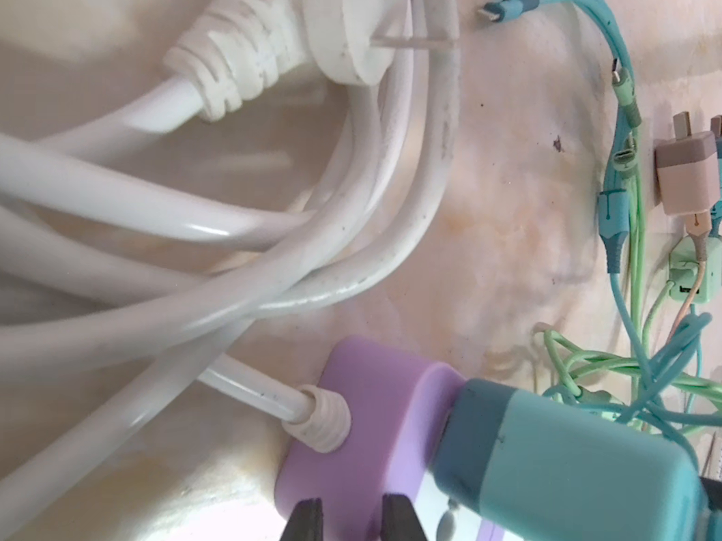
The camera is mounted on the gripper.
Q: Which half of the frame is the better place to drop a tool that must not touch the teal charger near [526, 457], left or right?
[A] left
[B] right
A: A
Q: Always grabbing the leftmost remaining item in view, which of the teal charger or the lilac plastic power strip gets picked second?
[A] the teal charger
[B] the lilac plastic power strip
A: A
